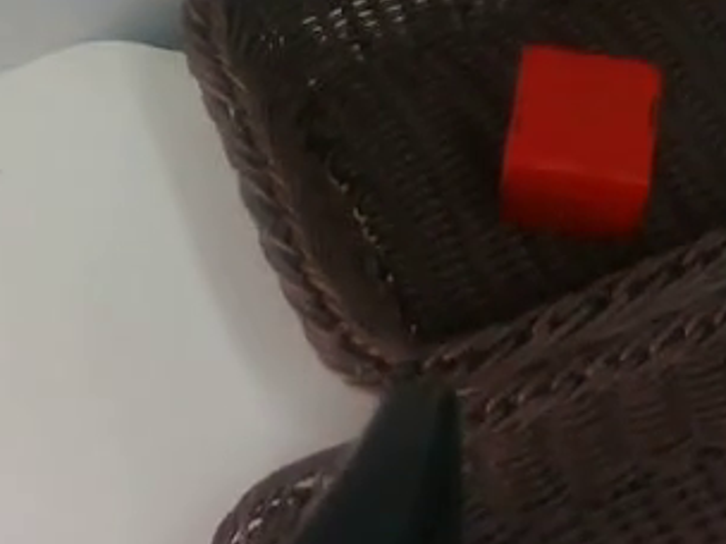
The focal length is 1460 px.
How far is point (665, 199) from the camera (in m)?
0.547
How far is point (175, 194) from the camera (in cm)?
56.2
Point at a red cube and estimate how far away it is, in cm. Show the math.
Position in the image: (581, 137)
Opposite edges: (567, 232), (594, 55)
Span in the image = sqrt((594 - 567)^2 + (232 - 55)^2) = 179 px
Physical span: about 6.4 cm
Distance = focal length * physical span / span in the image = 1460 * 6.4 / 179 = 52.2 cm
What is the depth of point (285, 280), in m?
0.465
